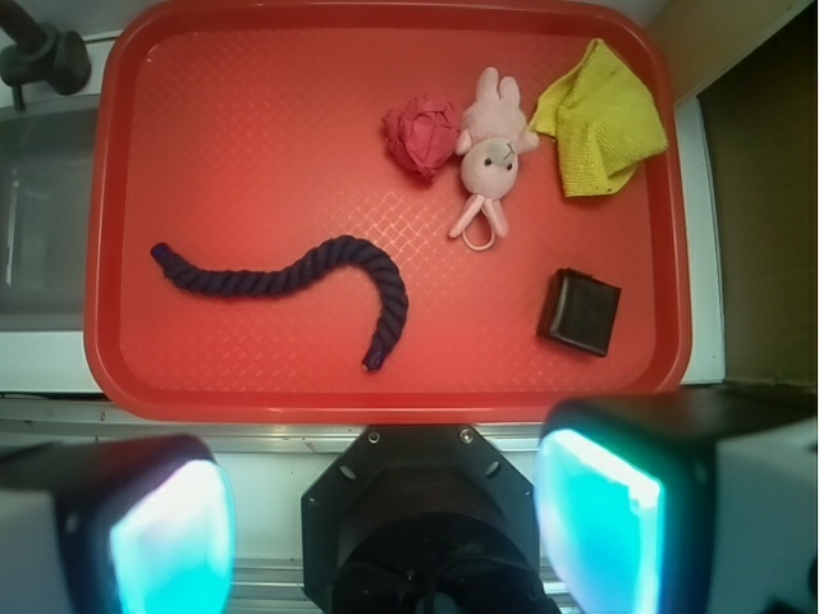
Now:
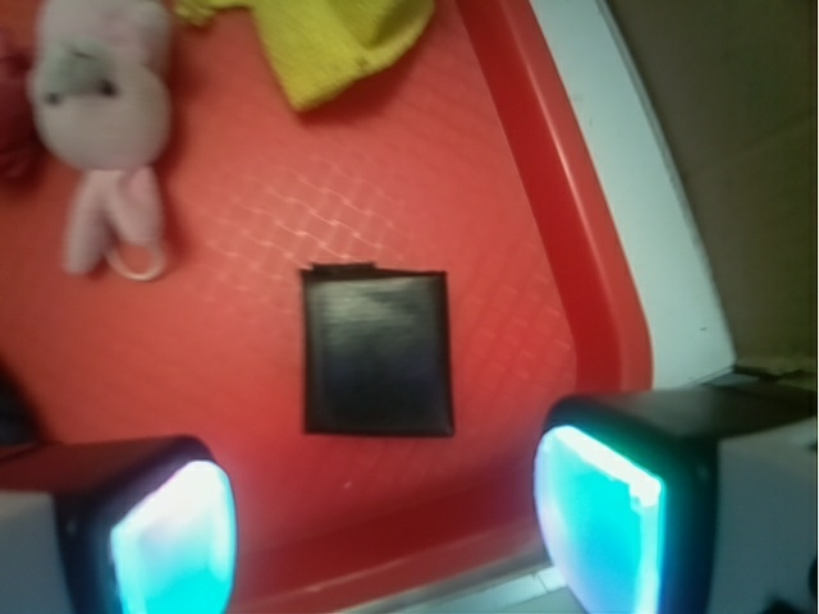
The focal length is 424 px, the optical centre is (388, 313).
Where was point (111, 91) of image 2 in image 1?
[509, 168]
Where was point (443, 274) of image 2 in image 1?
[620, 289]
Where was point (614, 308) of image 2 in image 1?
[680, 328]
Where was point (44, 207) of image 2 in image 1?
[434, 198]
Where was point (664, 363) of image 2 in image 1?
[691, 368]
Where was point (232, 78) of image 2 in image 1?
[538, 170]
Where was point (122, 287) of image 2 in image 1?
[464, 249]
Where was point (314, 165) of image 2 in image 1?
[564, 223]
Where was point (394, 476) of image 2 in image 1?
[560, 375]
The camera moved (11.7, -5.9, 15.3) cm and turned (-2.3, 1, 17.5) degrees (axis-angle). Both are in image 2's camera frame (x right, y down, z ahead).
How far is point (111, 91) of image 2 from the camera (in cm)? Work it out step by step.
In image 1: (509, 168)
Lens distortion: too large to triangulate
Estimated depth ~ 11.0 cm
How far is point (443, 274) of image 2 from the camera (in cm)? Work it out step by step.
In image 1: (620, 289)
Lens distortion: small
With the camera's turn undone = (620, 289) rotated by (2.3, -1, -17.5) degrees = (592, 205)
Shift in x = 592 - 443 = 149 px
Pixels from centre = 592 - 388 = 204 px
Depth = (focal length * move right - pixels from centre * move ahead) / shift = (424 * 11.7 - 204 * 15.3) / 149 = (4960.8 - 3121.2) / 149 = 1839.6 / 149 = 12.3 cm
